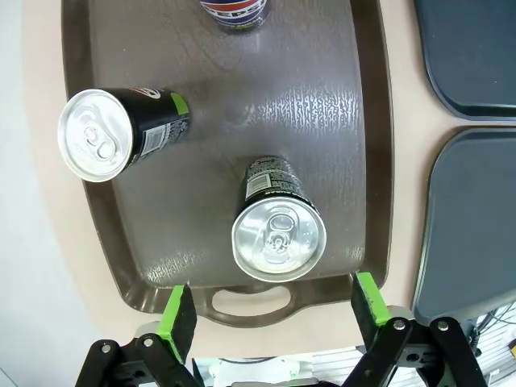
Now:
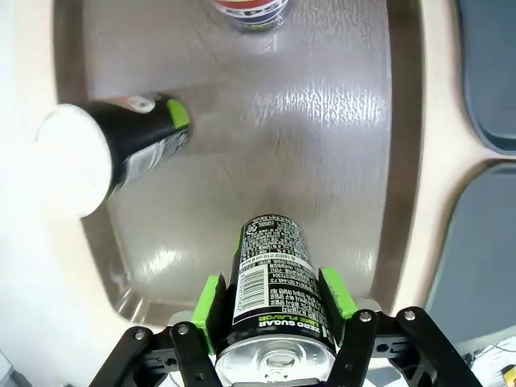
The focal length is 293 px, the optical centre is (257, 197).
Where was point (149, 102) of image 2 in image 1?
[156, 92]
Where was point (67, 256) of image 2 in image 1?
[76, 253]
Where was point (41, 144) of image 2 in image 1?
[69, 124]
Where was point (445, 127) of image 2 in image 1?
[412, 101]
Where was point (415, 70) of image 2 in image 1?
[379, 53]
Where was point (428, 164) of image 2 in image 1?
[401, 135]
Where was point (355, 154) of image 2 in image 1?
[334, 130]
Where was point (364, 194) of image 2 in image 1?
[346, 166]
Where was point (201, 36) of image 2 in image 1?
[193, 39]
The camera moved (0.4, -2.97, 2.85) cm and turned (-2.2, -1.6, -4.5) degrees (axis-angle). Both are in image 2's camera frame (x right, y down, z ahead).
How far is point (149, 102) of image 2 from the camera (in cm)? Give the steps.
In image 1: (156, 92)
Lens distortion: too large to triangulate
Depth by eye ~ 16.2 cm
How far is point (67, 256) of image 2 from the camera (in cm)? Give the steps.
In image 1: (76, 253)
Lens distortion: too large to triangulate
Depth by eye ~ 28.5 cm
